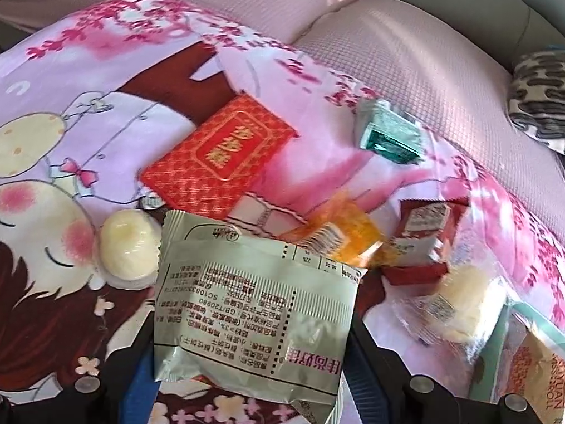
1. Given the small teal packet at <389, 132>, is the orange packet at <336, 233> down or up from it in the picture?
Down.
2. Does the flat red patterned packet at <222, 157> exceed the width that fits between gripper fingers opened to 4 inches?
Nope.
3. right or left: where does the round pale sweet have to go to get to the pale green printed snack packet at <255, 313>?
Right.
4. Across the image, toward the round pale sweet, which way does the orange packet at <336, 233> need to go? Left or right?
Left.
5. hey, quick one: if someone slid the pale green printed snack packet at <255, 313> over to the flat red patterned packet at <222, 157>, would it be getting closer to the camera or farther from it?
Farther.
